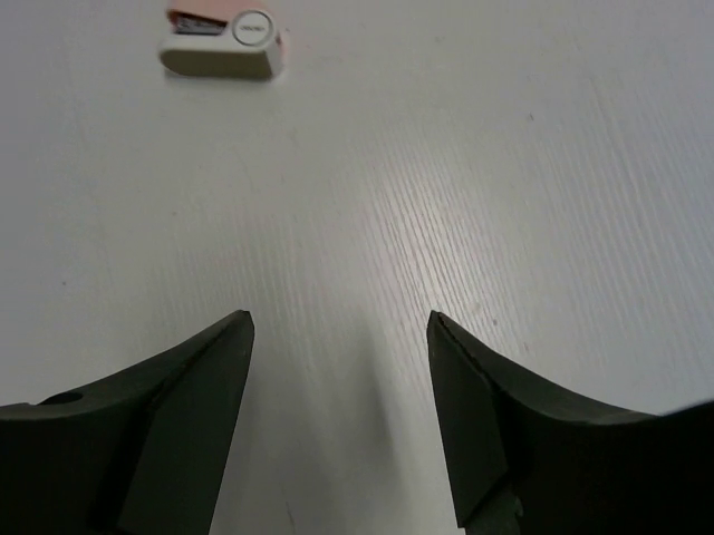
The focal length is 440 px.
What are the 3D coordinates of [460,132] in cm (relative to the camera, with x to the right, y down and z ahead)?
(5.7, -8.0, 24.4)

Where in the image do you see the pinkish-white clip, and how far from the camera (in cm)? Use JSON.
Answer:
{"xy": [223, 42], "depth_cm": 22.3}

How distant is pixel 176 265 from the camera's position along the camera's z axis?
0.768ft

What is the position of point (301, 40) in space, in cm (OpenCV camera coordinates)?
(-3.2, -13.5, 25.1)

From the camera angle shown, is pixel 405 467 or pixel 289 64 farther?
pixel 289 64

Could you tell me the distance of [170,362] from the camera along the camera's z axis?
9.6 centimetres

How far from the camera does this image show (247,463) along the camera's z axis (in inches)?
8.68

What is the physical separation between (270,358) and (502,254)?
135 mm

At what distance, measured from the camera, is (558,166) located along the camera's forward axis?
0.241 meters

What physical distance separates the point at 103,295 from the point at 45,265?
0.037 m

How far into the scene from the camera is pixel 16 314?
231 mm

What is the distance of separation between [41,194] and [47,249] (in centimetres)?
3.1

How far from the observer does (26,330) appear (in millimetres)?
230

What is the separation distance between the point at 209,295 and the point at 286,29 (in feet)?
0.525

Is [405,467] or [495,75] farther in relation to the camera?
[495,75]

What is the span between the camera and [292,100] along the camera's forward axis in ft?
0.809

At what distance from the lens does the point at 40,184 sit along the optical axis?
240mm
